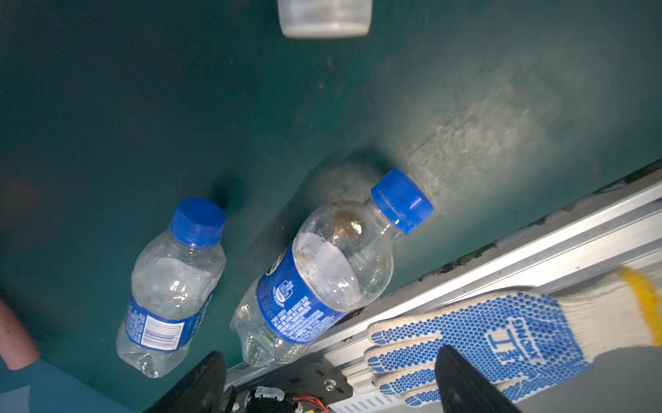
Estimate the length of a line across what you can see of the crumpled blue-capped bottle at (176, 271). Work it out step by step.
Real size ~ 14.1 cm
Endpoints: (136, 368), (207, 200)
Size in pixels = sqrt((207 - 136)**2 + (368 - 200)**2) = 182 px
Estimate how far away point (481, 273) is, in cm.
17.6
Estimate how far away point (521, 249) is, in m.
0.163
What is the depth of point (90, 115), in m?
0.154
